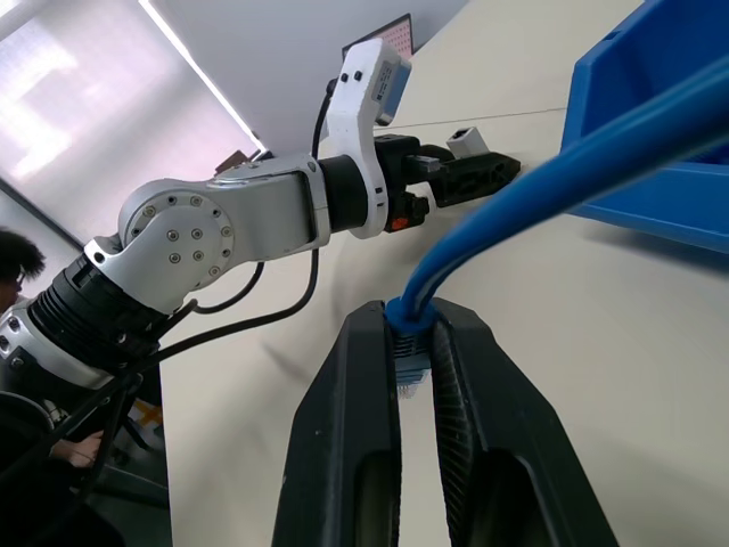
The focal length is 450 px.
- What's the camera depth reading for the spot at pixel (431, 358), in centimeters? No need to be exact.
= 9
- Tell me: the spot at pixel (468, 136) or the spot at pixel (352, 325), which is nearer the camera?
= spot at pixel (352, 325)
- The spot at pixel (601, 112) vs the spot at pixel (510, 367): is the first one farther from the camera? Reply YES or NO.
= YES
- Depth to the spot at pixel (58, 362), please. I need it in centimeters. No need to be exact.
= 23
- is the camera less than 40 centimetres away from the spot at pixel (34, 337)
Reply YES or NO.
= YES
